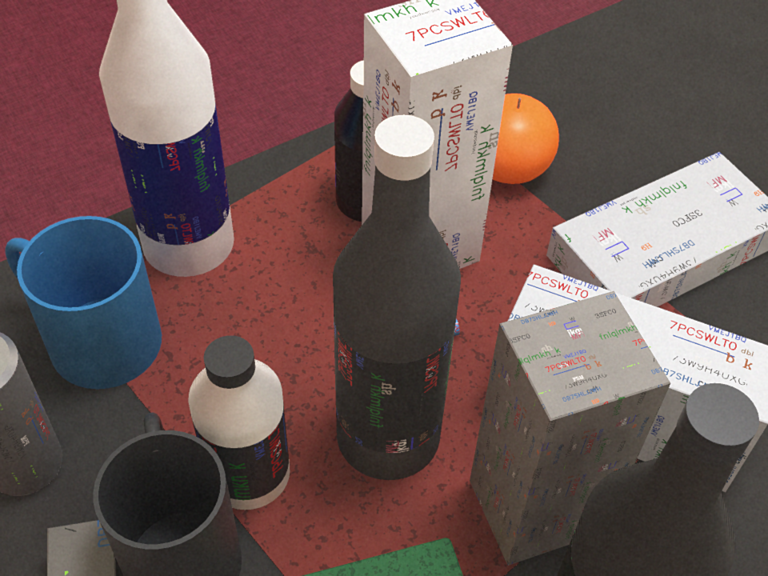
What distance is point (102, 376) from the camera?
771 mm

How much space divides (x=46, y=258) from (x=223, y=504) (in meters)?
0.259

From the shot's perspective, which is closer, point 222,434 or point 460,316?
point 222,434

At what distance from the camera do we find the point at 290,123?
6.606 feet

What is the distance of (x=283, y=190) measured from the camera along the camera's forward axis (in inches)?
35.86

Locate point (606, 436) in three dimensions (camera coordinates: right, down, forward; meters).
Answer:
(0.127, 0.084, 0.595)

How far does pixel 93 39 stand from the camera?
215.1 cm

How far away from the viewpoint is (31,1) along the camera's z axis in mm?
2222

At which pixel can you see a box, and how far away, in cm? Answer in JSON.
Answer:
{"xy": [561, 419], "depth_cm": 55.7}

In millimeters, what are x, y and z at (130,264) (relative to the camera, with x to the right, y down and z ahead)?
(-191, -18, 784)

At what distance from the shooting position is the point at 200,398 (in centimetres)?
64.6

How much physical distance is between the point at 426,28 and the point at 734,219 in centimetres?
32.5

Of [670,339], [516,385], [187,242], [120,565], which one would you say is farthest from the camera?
[187,242]

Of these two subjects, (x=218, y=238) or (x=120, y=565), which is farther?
(x=218, y=238)

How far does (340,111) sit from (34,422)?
328mm

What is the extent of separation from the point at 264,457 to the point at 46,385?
0.689 feet

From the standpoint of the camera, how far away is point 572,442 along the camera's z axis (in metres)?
0.584

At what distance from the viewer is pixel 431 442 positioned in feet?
2.389
